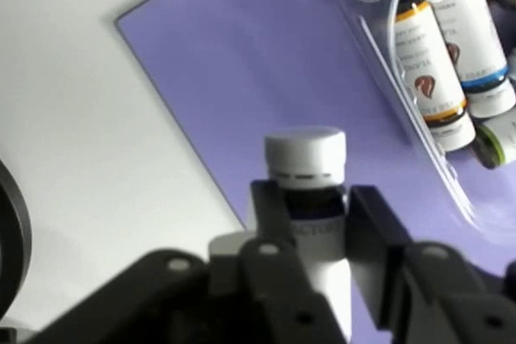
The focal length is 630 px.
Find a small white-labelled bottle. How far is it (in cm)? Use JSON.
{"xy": [462, 12], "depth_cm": 28.5}
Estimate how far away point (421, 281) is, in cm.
11.7
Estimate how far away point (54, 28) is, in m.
0.29
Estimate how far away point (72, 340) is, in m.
0.10
